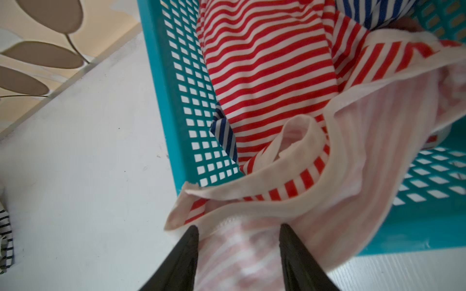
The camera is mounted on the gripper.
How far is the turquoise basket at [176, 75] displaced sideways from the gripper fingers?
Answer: 5 cm left, roughly.
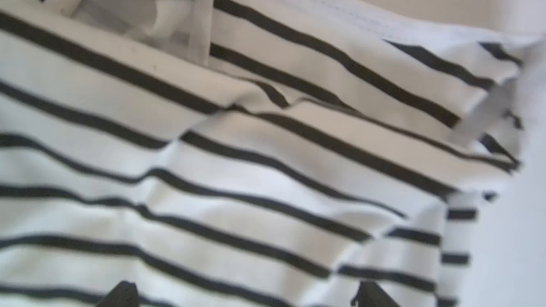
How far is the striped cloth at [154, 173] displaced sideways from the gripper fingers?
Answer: 3 cm left, roughly.
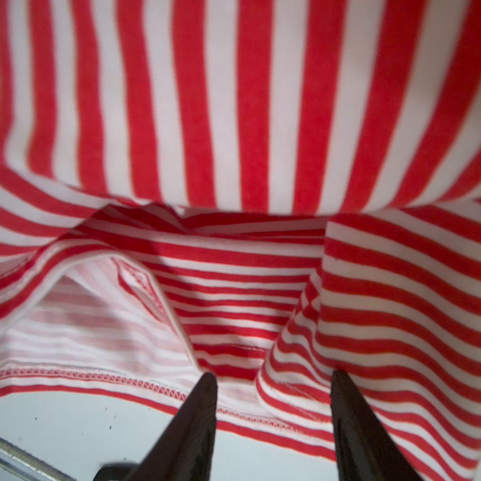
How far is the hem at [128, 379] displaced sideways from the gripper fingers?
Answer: 7 cm left, roughly.
